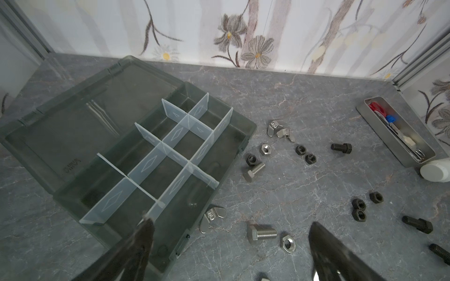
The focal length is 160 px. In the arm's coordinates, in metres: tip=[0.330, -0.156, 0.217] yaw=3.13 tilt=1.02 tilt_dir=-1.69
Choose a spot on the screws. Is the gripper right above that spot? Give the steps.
Screws: pixel (261, 233)
Spot straight below the gripper: (208, 236)
Offset right in the image: about 0.090 m
Offset up in the image: about 0.004 m
Image right, in the arm's axes = (cos(yaw), sin(yaw)) = (cos(3.13), sin(3.13)) = (-1.000, 0.012)
Image up, in the arm's axes = (-sin(yaw), cos(yaw)) = (-0.012, -1.000)
Move = offset right * image right + offset up * image up = 0.090 * (-1.000, 0.012) + 0.004 * (-0.012, -1.000) = (-0.090, -0.003) m
Goal = tip + move = (0.330, -0.156) + (-0.090, -0.003) = (0.240, -0.159) m
Distance to move = sqrt((-0.090)^2 + (-0.003)^2) = 0.090 m
Lined up (within 0.02 m)? 0.090 >= 0.02, so no
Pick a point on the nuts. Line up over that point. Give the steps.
Nuts: pixel (311, 159)
Spot straight below the gripper: (208, 236)
Offset right in the image: about 0.232 m
Offset up in the image: about 0.148 m
Image right, in the arm's axes = (cos(yaw), sin(yaw)) = (cos(3.13), sin(3.13)) = (-1.000, 0.012)
Image up, in the arm's axes = (-sin(yaw), cos(yaw)) = (-0.012, -1.000)
Move = offset right * image right + offset up * image up = 0.232 * (-1.000, 0.012) + 0.148 * (-0.012, -1.000) = (-0.234, -0.145) m
Goal = tip + move = (0.330, -0.156) + (-0.234, -0.145) = (0.096, -0.301) m
Distance to move = sqrt((-0.234)^2 + (-0.145)^2) = 0.275 m
Lined up before moving (within 0.02 m)? 0.275 >= 0.02, so no
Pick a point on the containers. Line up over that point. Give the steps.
Containers: pixel (243, 143)
Spot straight below the gripper: (208, 236)
Offset right in the image: about 0.057 m
Offset up in the image: about 0.151 m
Image right, in the arm's axes = (cos(yaw), sin(yaw)) = (cos(3.13), sin(3.13)) = (-1.000, 0.012)
Image up, in the arm's axes = (-sin(yaw), cos(yaw)) = (-0.012, -1.000)
Move = offset right * image right + offset up * image up = 0.057 * (-1.000, 0.012) + 0.151 * (-0.012, -1.000) = (-0.059, -0.150) m
Goal = tip + move = (0.330, -0.156) + (-0.059, -0.150) = (0.271, -0.306) m
Distance to move = sqrt((-0.059)^2 + (-0.150)^2) = 0.161 m
Lined up before moving (within 0.02 m)? 0.161 >= 0.02, so no
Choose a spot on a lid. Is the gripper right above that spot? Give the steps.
Lid: pixel (97, 109)
Spot straight below the gripper: (208, 236)
Offset right in the image: about -0.263 m
Offset up in the image: about 0.233 m
Image right, in the arm's axes = (cos(yaw), sin(yaw)) = (cos(3.13), sin(3.13)) = (-1.000, 0.012)
Image up, in the arm's axes = (-sin(yaw), cos(yaw)) = (-0.012, -1.000)
Move = offset right * image right + offset up * image up = -0.263 * (-1.000, 0.012) + 0.233 * (-0.012, -1.000) = (0.260, -0.236) m
Goal = tip + move = (0.330, -0.156) + (0.260, -0.236) = (0.590, -0.392) m
Distance to move = sqrt(0.260^2 + (-0.236)^2) = 0.351 m
Lined up (within 0.02 m)? 0.351 >= 0.02, so no
